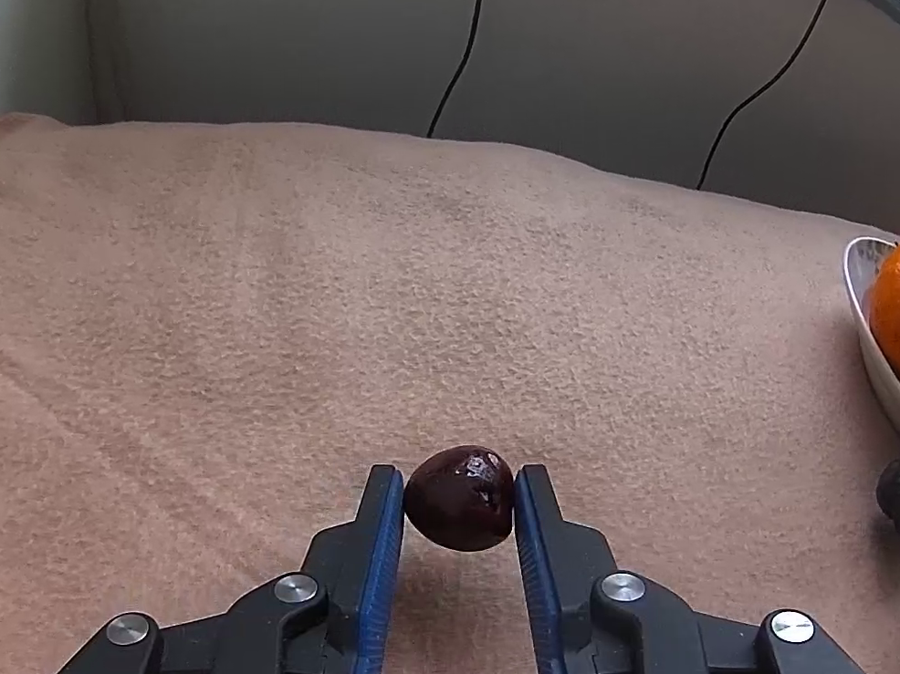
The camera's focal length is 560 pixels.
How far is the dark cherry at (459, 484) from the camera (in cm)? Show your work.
Actual size: about 2.4 cm
Endpoints: (459, 445), (459, 552)
Apparent size = 552 - 445 = 107 px
Distance from the camera = focal length * actual size / apparent size = 560 * 2.4 / 107 = 12.6 cm
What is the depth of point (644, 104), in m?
0.393
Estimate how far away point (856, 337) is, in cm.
24.3
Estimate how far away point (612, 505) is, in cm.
15.0
